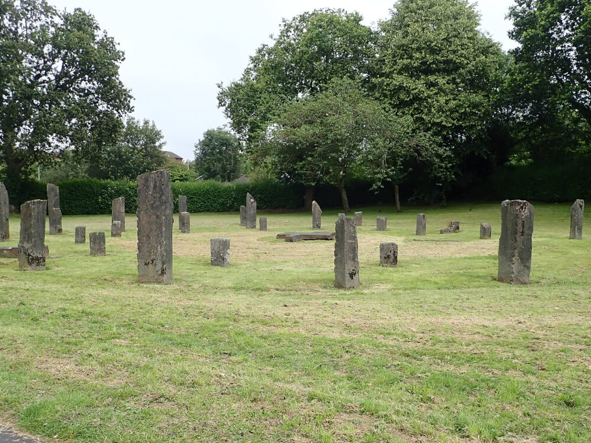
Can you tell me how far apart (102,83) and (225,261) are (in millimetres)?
27882

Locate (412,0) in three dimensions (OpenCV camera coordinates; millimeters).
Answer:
(7799, -14708, 33488)

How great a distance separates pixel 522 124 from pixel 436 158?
7937mm

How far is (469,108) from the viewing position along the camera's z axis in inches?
1204

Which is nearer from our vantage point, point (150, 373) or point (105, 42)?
point (150, 373)

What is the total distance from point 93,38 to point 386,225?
24.9 meters

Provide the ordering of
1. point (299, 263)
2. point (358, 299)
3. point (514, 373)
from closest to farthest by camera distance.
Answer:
point (514, 373) → point (358, 299) → point (299, 263)

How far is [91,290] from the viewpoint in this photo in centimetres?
898

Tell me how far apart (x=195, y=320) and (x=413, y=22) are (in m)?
30.6

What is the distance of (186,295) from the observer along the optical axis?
8.78 m

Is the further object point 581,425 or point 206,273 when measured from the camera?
point 206,273

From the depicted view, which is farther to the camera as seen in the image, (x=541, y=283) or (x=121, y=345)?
(x=541, y=283)

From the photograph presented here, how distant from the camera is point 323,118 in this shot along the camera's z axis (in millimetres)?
32030

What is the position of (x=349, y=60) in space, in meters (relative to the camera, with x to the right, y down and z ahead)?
(3.92, -11.65, 36.52)

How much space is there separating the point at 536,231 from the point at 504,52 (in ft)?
85.2

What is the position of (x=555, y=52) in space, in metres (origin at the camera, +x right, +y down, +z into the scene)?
(15.44, -10.04, 29.70)

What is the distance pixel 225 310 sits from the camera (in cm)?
757

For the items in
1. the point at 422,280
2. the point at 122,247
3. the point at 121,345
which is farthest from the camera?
the point at 122,247

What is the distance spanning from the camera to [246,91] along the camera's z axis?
1492 inches

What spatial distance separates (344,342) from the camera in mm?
6091

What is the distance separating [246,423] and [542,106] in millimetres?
33754

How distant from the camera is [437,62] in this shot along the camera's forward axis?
31149mm

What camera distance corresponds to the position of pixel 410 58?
3193 centimetres
